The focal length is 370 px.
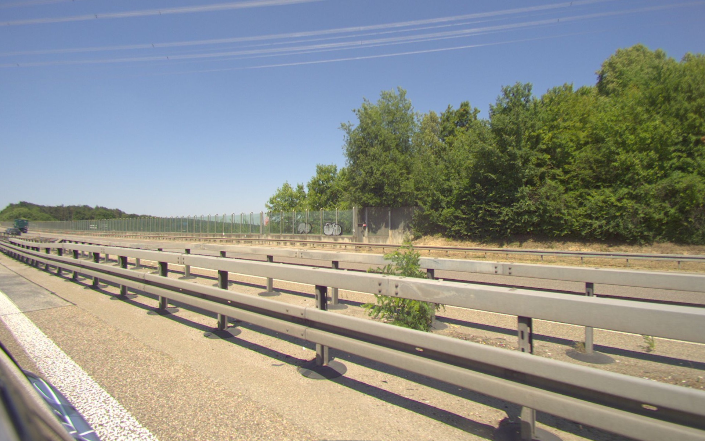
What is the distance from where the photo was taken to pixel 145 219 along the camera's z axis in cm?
6396

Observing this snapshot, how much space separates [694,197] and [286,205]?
3504 cm

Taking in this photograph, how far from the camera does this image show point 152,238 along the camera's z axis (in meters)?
58.1

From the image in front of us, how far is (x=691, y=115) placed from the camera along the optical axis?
2099 centimetres

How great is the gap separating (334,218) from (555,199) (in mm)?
19561

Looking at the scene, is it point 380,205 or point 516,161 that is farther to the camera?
point 380,205

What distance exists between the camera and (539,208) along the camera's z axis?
24253 mm

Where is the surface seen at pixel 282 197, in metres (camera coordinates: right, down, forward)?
(-7.62, -2.51, 43.47)

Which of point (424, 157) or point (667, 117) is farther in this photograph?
point (424, 157)

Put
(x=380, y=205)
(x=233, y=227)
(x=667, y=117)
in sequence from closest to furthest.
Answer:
(x=667, y=117) → (x=380, y=205) → (x=233, y=227)

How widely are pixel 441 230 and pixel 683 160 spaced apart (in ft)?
52.1

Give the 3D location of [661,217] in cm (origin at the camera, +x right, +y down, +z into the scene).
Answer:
(1784, -12, 2081)

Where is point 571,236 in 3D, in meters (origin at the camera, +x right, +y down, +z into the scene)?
(14.88, 1.11, 24.27)

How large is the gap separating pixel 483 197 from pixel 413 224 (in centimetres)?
616

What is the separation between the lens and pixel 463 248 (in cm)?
2784

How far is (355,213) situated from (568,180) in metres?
16.2

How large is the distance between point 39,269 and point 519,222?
1048 inches

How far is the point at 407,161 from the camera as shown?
3242 cm

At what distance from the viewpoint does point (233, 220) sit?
149ft

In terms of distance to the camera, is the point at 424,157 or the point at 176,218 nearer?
the point at 424,157

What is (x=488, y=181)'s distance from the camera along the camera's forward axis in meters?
27.3

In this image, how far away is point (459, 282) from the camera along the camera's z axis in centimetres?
1136

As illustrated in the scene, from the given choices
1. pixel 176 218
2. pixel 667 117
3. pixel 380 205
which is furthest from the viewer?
pixel 176 218
